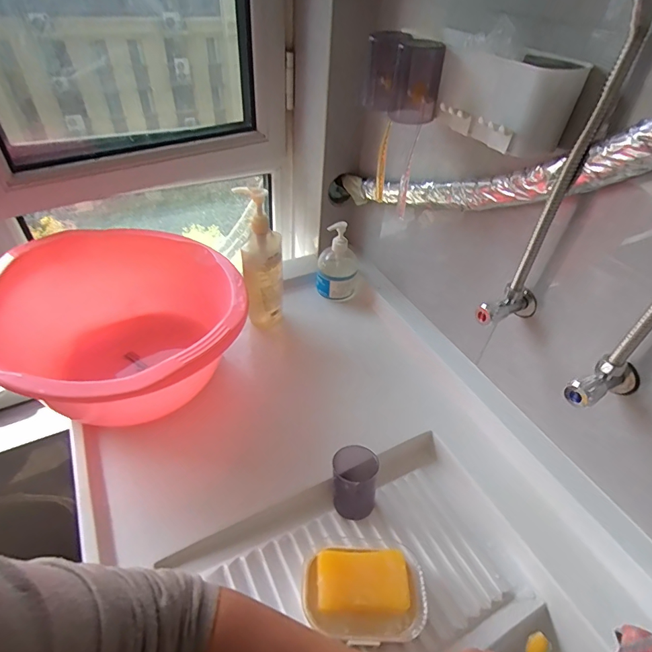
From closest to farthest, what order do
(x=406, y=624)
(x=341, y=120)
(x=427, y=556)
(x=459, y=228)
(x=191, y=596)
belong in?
(x=191, y=596), (x=406, y=624), (x=427, y=556), (x=341, y=120), (x=459, y=228)

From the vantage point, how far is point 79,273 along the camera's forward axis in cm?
70.3

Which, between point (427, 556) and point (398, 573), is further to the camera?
point (427, 556)

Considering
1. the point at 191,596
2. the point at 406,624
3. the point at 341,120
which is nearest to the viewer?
the point at 191,596

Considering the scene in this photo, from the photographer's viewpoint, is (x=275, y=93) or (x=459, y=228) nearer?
(x=275, y=93)

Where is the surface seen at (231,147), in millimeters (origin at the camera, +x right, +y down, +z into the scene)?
(-201, -380, 858)

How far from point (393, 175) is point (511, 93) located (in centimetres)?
30.8

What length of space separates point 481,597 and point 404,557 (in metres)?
0.121

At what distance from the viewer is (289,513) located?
55.6cm

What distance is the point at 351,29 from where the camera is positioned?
0.664 m

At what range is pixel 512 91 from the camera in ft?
1.371

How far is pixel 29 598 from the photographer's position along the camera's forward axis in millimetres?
212

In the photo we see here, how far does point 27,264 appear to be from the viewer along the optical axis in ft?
2.051

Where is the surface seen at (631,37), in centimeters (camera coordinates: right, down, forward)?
(27.6, -26.1, 36.4)

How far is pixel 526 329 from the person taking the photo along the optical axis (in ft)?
1.939

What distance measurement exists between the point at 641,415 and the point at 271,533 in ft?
1.567

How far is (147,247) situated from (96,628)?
0.640m

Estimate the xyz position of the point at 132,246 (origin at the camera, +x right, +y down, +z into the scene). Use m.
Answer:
(-0.355, -0.146, 0.737)

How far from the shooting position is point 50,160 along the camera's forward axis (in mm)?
669

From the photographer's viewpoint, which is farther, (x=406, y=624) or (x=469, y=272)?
(x=469, y=272)

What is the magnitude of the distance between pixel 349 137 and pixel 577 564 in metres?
0.795

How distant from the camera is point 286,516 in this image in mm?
554

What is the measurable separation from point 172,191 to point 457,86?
0.645 m
